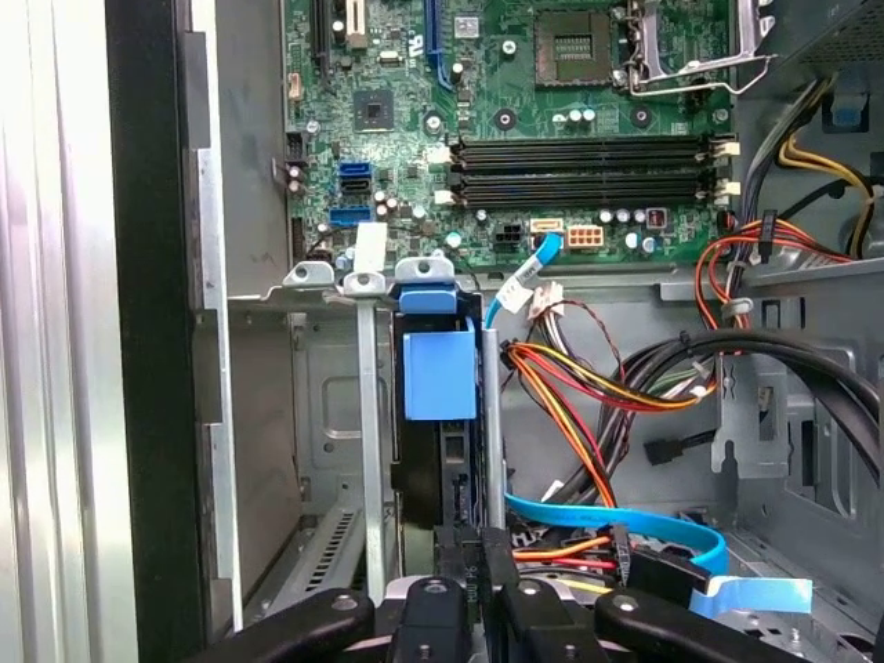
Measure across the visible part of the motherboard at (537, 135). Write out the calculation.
True size ≈ 23.7 cm
Edge pixels: (286, 135), (728, 135)
Apparent size = 728 - 286 = 442 px
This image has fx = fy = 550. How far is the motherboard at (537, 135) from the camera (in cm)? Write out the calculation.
Distance from the camera = focal length · true size / apparent size = 550 · 23.7 / 442 = 29.5 cm
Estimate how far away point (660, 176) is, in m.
0.294
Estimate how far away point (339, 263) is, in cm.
29.8
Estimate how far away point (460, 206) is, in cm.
29.8
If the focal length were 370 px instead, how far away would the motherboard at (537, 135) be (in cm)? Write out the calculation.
Distance from the camera = focal length · true size / apparent size = 370 · 23.7 / 442 = 19.8 cm
